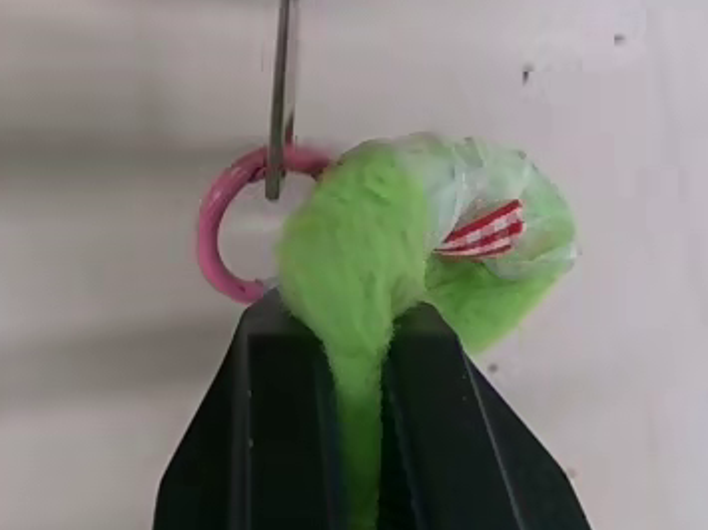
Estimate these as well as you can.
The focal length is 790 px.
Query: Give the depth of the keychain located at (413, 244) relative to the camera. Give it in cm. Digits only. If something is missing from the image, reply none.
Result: 8.4
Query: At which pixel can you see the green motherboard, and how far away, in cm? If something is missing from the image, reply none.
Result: none
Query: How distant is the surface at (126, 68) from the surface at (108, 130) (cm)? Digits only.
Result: 1.3
